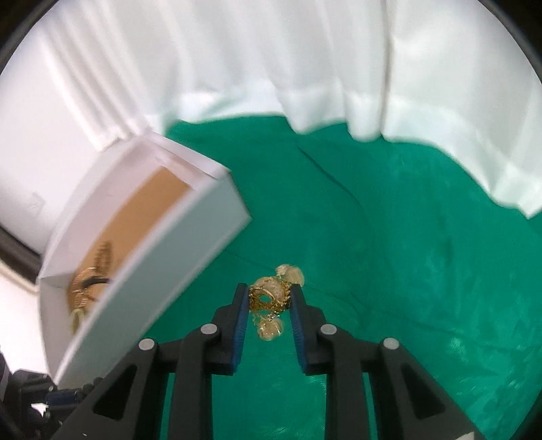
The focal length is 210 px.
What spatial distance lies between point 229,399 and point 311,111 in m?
0.477

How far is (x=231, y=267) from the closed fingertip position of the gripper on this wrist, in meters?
0.154

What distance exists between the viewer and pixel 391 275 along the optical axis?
219 millimetres

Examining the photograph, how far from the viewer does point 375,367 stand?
0.063m

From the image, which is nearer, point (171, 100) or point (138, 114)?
point (171, 100)

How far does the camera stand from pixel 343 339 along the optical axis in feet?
0.234

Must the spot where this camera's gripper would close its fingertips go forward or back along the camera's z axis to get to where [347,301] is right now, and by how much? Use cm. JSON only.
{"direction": "forward", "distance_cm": 9.0}

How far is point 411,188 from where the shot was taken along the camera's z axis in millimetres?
267

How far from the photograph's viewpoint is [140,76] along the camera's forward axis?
1.101ft

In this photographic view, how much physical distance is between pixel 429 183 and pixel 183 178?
17.02 inches

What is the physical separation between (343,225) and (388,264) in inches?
3.18

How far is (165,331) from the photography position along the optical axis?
0.793 feet

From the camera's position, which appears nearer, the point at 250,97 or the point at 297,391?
the point at 297,391

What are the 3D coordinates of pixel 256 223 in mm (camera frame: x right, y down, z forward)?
(-19, -11, 300)

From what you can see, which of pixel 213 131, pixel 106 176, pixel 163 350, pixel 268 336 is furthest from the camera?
pixel 213 131

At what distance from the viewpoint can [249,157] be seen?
37.7cm

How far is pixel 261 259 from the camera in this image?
0.271m

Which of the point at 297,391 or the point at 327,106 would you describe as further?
the point at 327,106

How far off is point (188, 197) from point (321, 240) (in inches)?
6.75

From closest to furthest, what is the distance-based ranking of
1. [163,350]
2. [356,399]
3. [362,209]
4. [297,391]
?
[356,399]
[163,350]
[297,391]
[362,209]

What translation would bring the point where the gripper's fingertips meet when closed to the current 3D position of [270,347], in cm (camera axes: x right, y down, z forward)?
(-0.1, 9.8, 8.3)

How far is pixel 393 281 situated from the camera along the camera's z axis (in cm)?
21.5

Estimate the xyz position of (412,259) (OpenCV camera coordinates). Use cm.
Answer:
(18.4, 3.6, 22.0)

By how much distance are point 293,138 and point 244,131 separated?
12.3cm

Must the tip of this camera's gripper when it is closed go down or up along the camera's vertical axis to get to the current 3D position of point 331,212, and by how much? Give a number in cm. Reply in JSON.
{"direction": "up", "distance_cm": 6.3}

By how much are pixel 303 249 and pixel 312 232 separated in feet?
0.094

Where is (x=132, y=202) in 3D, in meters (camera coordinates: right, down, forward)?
(-0.314, -0.066, 0.396)
